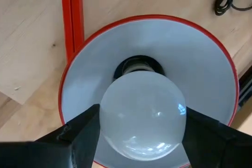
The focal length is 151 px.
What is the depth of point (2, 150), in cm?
3.5
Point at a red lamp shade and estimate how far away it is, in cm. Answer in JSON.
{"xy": [148, 53], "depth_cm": 10.1}
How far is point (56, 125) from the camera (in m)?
0.224
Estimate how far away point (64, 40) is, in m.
0.198
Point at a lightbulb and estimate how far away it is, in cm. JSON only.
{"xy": [143, 116], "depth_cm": 8.8}
